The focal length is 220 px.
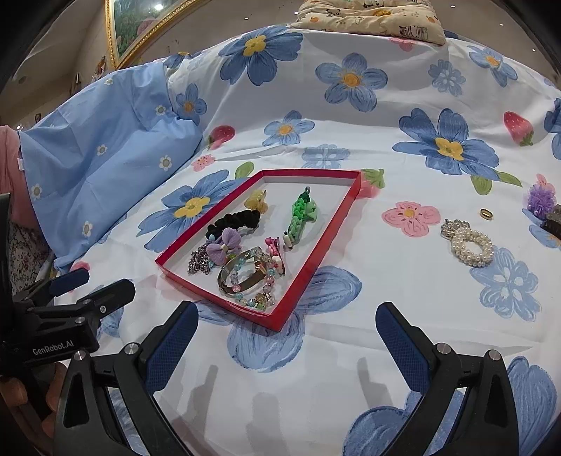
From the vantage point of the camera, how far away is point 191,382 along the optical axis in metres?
0.139

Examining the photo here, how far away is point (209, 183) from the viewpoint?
48.2 cm

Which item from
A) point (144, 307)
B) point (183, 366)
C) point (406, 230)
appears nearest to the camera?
point (183, 366)

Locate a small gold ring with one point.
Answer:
[486,213]

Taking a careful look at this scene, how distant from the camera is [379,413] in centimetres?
9.3

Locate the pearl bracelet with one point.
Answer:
(470, 244)

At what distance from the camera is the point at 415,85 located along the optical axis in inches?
14.37

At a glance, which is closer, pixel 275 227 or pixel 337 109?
pixel 275 227

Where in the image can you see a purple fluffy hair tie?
(542, 196)

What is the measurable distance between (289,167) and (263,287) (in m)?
0.335

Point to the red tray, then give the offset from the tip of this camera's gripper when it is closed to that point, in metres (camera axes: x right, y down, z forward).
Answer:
(294, 292), offset (0.007, 0.009, 0.058)

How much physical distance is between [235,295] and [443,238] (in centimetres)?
25.2

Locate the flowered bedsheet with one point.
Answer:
(383, 353)

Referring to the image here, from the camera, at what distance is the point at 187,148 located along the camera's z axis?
62.4cm

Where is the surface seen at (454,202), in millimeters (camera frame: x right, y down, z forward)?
(253, -56, 245)

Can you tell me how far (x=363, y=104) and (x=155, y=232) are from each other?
0.562m

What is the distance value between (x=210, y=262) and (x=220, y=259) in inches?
0.62

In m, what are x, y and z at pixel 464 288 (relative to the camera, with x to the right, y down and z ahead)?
(0.175, 0.047, 0.152)

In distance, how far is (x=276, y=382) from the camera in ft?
0.437

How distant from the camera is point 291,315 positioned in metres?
0.183

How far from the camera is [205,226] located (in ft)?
1.111

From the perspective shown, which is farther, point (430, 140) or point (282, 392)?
point (430, 140)
